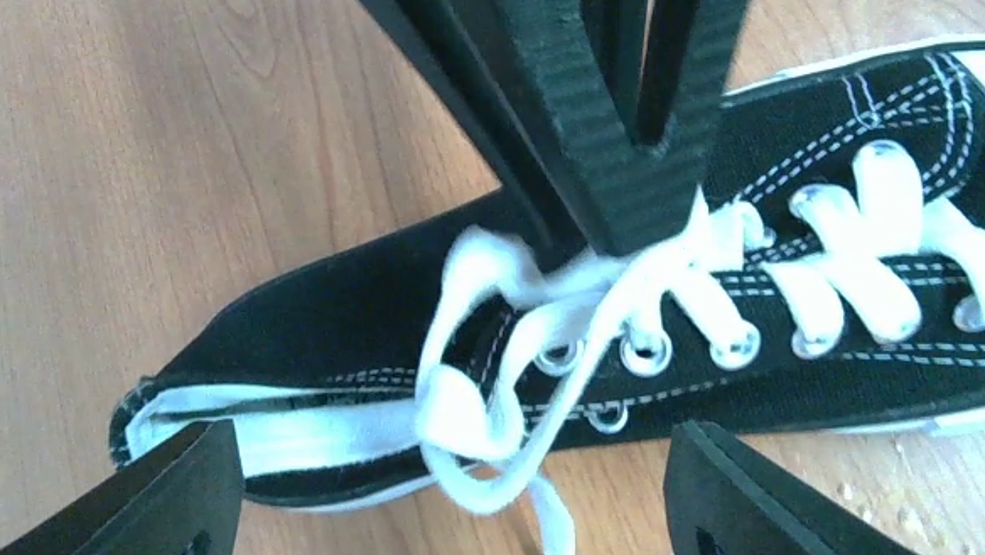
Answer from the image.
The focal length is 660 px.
vertical distance from gripper axis to the shoe (gripper frame)?
Answer:
up by 0.007 meters
to reach the shoe do the jaws go right? (Y/N)
Answer:
Y
how much to nudge the hand left or right for the metal eyelet at (645, 350)
Answer:
right by 0.036 meters
how far in front of the tool tip is the shoe, along the approach
Answer:
around 0.035 meters
Tell me the distance from the viewpoint to the metal eyelet at (645, 350).
Answer:
around 0.126 meters
